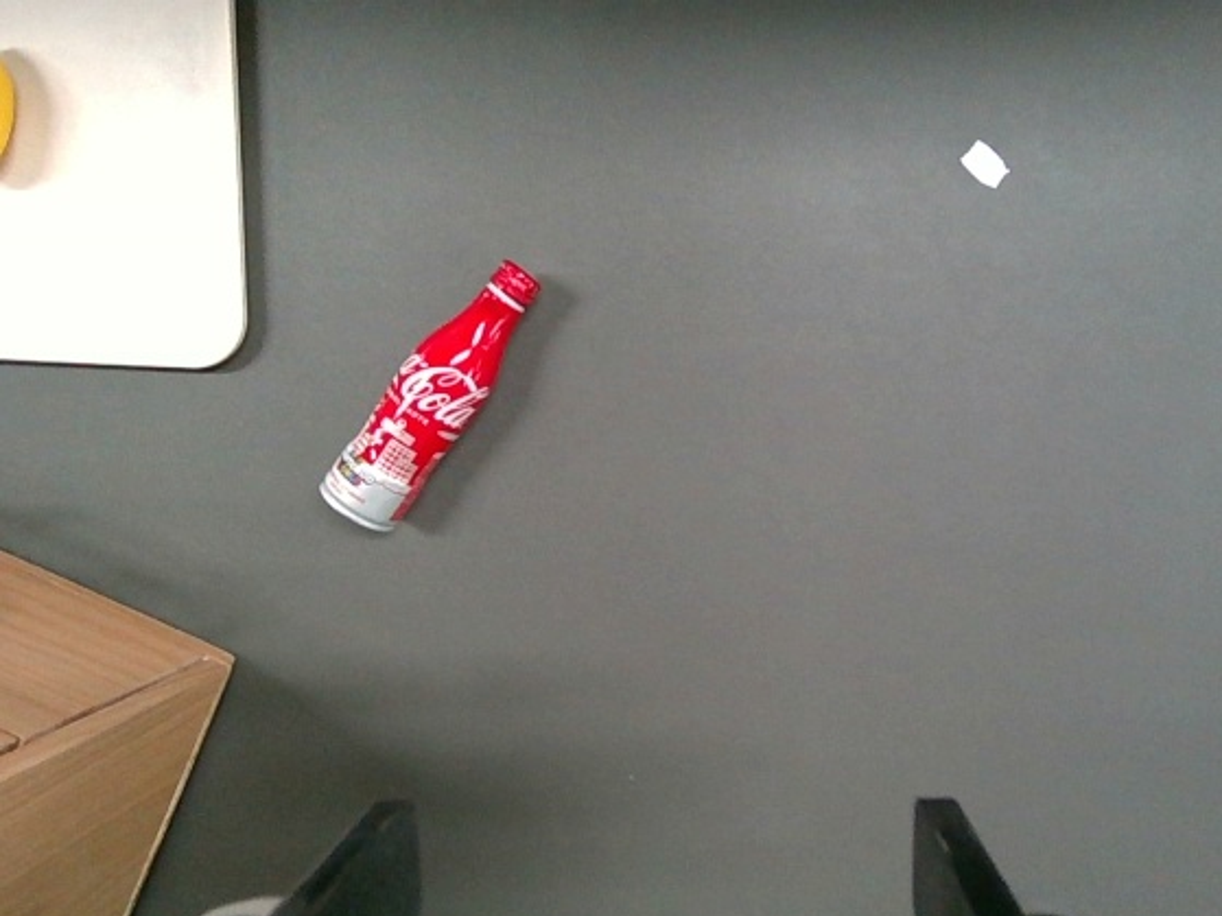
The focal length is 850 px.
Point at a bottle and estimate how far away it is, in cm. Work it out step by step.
Position in the image: (440, 388)
Edges: (348, 516), (524, 271)
Size in pixels = √((524 - 348)² + (516 - 271)²) = 302 px
Physical size ≈ 18.9 cm
Distance = focal length · physical size / size in pixels = 850 · 18.9 / 302 = 53.2 cm
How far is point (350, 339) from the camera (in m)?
0.554
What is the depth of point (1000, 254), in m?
0.551
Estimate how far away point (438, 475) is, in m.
0.565
